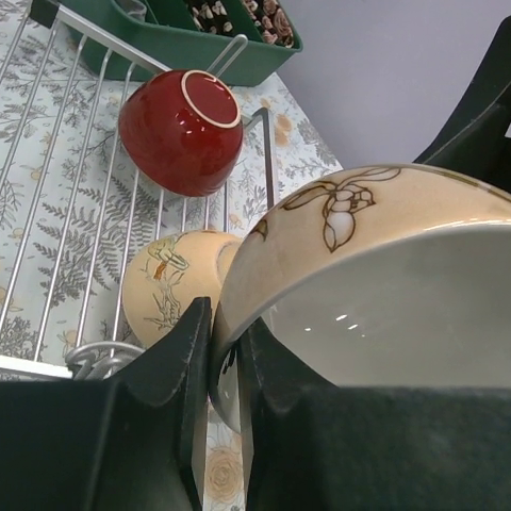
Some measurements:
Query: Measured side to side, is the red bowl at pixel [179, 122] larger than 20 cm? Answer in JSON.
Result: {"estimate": false}
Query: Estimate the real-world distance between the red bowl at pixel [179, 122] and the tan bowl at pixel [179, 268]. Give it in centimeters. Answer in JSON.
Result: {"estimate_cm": 12.7}
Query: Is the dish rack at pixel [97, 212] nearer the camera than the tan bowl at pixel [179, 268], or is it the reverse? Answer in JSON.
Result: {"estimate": "tan bowl"}
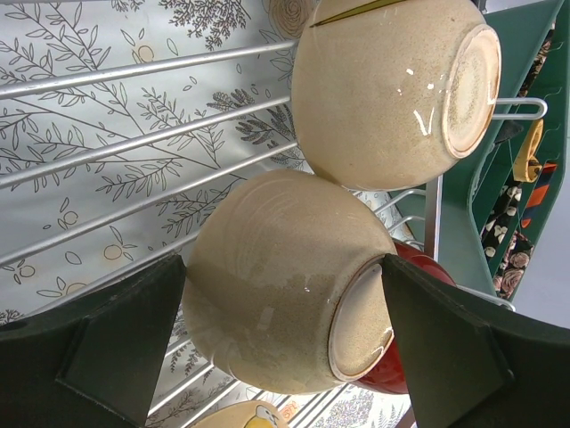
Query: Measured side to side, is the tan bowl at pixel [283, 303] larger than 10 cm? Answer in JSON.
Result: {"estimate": false}
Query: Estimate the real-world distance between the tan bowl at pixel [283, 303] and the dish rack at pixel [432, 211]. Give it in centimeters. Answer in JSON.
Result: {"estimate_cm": 18.4}
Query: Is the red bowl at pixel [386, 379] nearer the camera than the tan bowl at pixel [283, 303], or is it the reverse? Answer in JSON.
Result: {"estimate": "tan bowl"}
